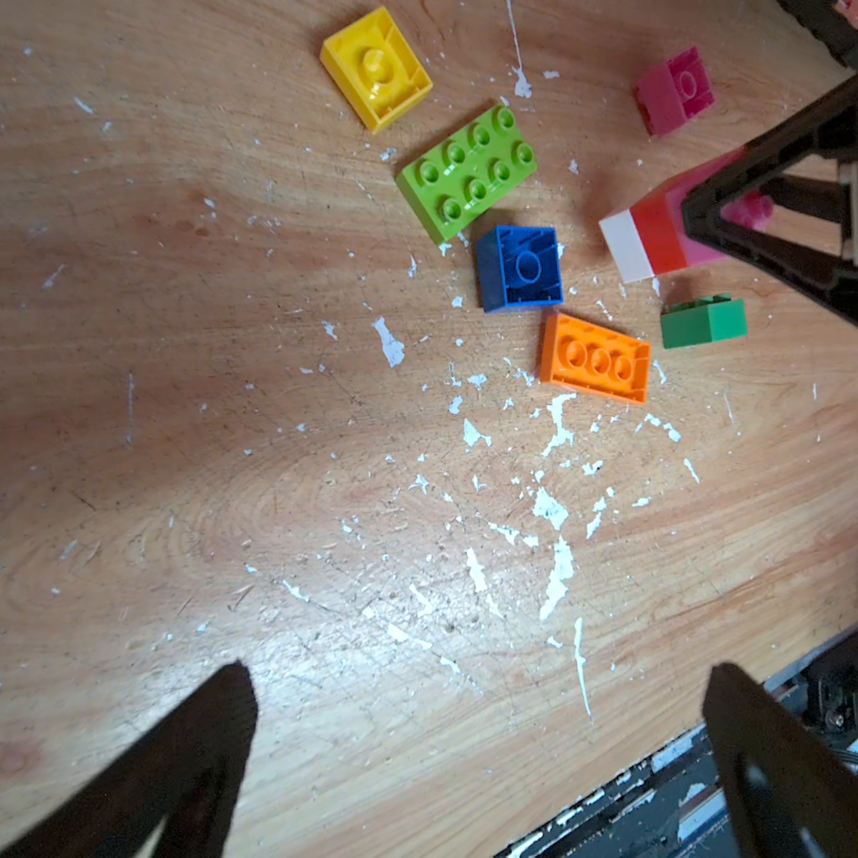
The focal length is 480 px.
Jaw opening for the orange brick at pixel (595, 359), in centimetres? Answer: around 3.2cm
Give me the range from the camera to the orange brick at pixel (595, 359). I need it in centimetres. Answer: around 24.7cm
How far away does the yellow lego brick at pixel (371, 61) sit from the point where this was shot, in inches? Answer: around 7.6in
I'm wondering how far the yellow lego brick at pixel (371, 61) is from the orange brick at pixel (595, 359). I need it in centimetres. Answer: around 15.7cm
